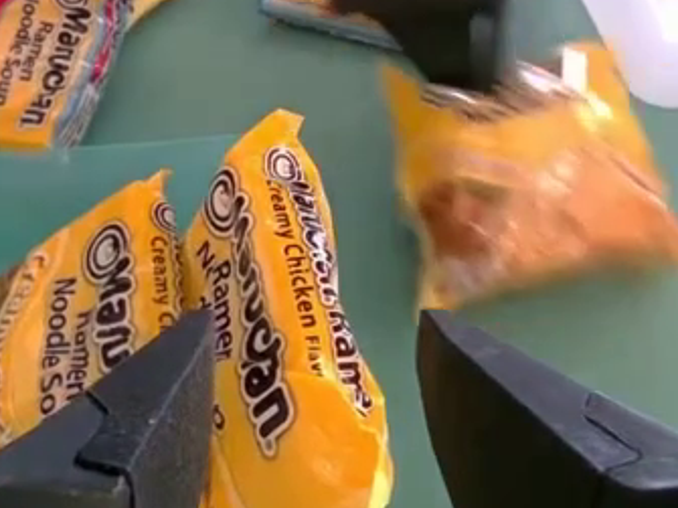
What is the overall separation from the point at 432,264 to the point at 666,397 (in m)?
0.11

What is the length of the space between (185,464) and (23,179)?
27.9 cm

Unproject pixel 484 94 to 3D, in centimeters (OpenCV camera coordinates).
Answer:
(5.8, -6.5, 27.1)

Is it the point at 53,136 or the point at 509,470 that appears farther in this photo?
the point at 53,136

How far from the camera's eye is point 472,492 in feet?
0.29

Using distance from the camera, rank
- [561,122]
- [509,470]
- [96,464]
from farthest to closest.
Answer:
1. [561,122]
2. [509,470]
3. [96,464]

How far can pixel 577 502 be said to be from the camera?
6.5 centimetres

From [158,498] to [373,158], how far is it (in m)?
0.30

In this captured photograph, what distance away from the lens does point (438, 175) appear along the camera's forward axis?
0.905 feet

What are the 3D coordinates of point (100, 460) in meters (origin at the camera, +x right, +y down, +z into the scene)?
(-0.022, 0.019, 0.059)

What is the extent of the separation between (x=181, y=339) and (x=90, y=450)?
0.03 meters

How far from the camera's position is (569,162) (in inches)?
10.98

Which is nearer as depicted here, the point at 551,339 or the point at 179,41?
the point at 551,339

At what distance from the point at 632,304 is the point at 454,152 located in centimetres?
11.2

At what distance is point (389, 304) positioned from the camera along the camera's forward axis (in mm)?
301

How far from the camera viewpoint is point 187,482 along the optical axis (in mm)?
81

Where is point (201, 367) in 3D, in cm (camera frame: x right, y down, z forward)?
(-1.8, 1.5, 8.6)

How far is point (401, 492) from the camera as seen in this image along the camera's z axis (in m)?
0.25

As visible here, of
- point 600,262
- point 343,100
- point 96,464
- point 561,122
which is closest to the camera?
point 96,464

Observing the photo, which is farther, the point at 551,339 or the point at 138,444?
the point at 551,339

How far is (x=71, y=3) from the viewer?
0.34 metres

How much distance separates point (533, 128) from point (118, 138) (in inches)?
8.55

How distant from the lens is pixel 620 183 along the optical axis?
0.935ft
